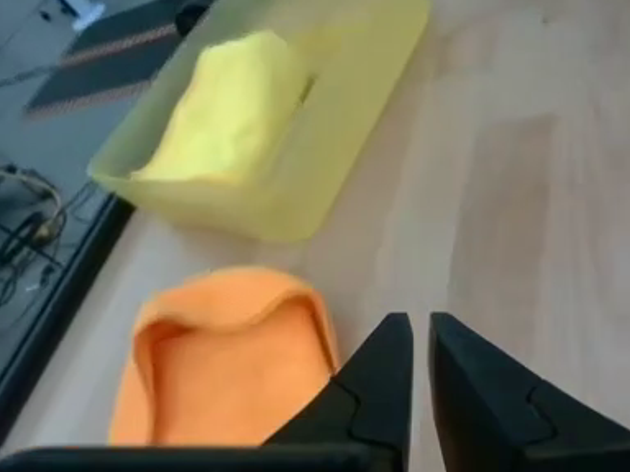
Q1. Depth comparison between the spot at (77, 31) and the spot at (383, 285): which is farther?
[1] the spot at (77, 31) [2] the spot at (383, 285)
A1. [1]

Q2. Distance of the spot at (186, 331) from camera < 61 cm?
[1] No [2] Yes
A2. [2]

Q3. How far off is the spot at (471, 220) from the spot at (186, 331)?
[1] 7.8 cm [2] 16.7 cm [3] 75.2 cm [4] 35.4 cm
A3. [2]

